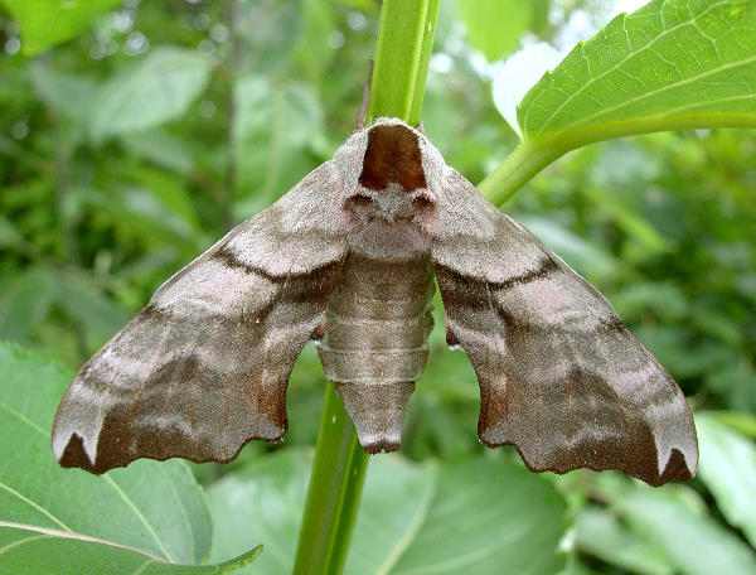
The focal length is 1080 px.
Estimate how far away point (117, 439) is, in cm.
10.5
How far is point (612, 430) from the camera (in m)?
0.109
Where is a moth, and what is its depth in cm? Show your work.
Pixel: (376, 331)
Edges: (103, 346), (673, 381)
Size in pixels = √((673 − 103)² + (381 − 346)²) = 571 px
True size ≈ 5.9 cm
Distance = focal length × true size / size in pixels = 1080 × 5.9 / 571 = 11.2 cm
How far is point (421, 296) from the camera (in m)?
0.117
